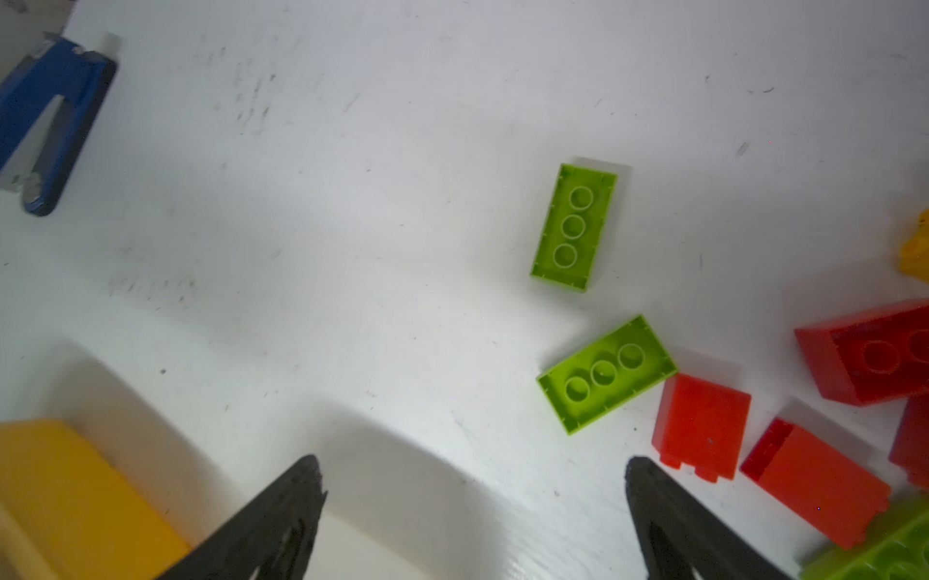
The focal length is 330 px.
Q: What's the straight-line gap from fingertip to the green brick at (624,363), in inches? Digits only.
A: 4.5
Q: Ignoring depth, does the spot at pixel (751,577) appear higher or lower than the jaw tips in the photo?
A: lower
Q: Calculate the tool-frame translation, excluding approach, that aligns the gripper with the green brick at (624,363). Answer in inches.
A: 3.3 to the right, 0.9 down
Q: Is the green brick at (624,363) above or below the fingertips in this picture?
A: above
